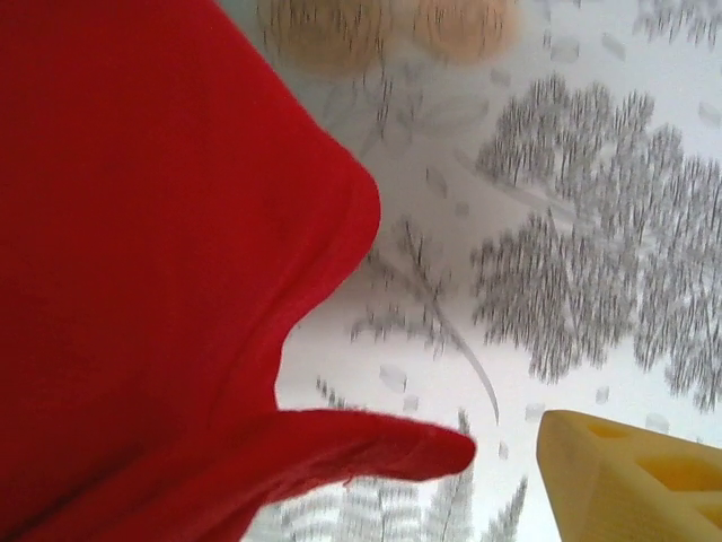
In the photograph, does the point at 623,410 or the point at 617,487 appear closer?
the point at 617,487

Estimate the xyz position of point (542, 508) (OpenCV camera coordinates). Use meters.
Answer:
(0.053, 0.071, 0.130)

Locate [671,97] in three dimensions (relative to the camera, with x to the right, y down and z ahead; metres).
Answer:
(0.095, -0.054, 0.135)

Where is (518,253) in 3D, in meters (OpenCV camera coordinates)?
(0.046, -0.005, 0.132)

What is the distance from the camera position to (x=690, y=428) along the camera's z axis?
13.3 centimetres

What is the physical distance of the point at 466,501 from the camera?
13.0 cm

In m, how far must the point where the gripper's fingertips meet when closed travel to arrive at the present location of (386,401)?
0.036

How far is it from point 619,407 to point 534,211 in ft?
0.212

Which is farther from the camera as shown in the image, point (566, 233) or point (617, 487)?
point (566, 233)

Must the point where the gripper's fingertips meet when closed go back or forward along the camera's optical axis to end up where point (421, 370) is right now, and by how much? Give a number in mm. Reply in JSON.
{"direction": "forward", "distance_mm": 36}

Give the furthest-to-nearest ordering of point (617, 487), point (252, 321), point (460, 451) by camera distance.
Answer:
point (460, 451) → point (252, 321) → point (617, 487)

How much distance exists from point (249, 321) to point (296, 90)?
0.071 metres

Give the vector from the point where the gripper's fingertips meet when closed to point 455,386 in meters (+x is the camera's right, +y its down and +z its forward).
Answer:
(0.025, 0.000, 0.036)

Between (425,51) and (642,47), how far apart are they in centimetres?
6.8

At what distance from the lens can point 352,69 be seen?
0.130 metres

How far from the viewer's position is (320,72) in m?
0.130

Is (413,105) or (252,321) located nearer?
(252,321)

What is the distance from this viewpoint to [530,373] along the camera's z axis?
0.430 ft

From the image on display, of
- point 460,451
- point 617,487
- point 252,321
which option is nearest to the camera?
point 617,487

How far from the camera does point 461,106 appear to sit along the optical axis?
0.432ft

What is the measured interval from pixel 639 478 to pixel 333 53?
0.414 ft

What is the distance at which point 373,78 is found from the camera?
131mm

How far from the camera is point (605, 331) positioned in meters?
0.132

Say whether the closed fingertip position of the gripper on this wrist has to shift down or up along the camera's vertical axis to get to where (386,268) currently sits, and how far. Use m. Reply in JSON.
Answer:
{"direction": "up", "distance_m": 0.035}

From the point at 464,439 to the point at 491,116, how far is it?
0.317ft

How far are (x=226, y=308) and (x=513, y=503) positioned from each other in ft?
0.335

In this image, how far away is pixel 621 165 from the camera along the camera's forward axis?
5.26 inches
